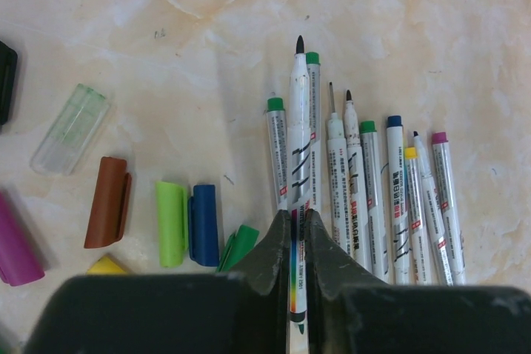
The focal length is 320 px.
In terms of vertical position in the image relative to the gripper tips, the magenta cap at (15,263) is further down.
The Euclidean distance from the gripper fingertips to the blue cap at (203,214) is 5.0 centimeters.
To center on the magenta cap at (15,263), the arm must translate left.
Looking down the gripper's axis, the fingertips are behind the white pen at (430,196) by 5.0 centimeters.
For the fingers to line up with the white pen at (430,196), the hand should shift 9.0 centimeters to the right.
